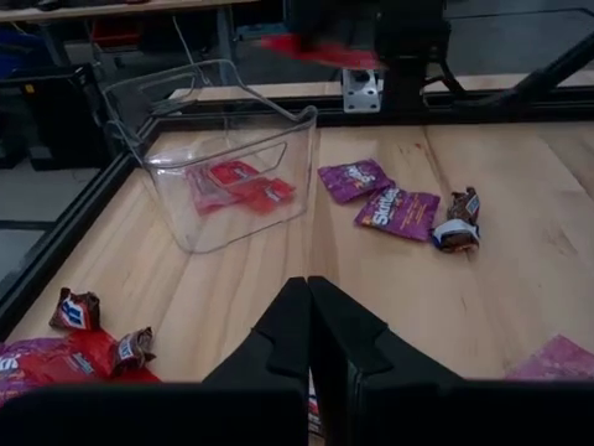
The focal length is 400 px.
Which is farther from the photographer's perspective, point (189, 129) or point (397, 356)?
point (189, 129)

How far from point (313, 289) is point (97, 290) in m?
0.323

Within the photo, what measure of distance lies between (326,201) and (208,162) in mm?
154

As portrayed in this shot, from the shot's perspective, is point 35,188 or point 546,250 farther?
point 35,188

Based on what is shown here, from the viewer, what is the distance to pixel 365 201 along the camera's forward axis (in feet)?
1.448

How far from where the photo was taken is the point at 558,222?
399mm

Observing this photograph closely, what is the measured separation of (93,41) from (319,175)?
333.6cm

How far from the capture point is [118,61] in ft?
10.809

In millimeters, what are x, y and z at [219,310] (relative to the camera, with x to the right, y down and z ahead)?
(-65, 73, 331)

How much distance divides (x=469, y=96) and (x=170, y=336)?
515mm

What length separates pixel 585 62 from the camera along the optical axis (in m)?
0.517

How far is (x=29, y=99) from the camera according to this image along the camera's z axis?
199.2 centimetres

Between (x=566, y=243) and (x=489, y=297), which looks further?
(x=566, y=243)

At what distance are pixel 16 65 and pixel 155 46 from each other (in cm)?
88.3

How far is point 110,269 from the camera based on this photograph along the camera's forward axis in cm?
37.6

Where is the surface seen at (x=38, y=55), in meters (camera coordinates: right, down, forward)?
(-1.751, -1.140, 2.568)

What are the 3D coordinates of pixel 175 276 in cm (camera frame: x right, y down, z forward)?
(-11.4, 5.0, 36.4)

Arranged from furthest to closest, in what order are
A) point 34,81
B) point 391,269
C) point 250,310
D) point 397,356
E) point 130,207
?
1. point 34,81
2. point 130,207
3. point 391,269
4. point 250,310
5. point 397,356

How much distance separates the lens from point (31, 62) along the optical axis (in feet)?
8.160

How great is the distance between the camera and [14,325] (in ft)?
1.055

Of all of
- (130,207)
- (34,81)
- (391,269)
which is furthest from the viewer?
(34,81)

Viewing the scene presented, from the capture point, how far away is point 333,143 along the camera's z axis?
21.59 inches

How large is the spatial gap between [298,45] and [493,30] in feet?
12.982
